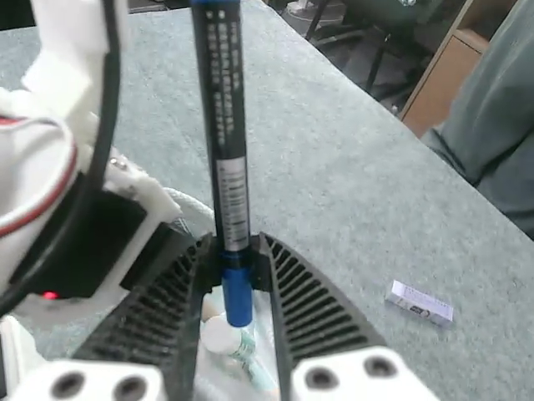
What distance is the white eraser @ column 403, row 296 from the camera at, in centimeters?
Close to 36.3 centimeters.

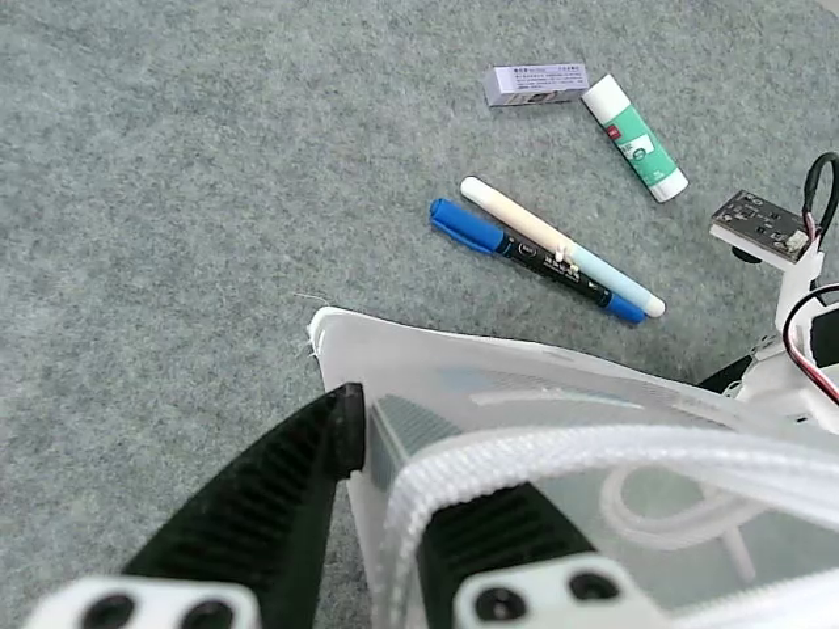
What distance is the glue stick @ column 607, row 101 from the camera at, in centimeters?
Close to 32.2 centimeters.

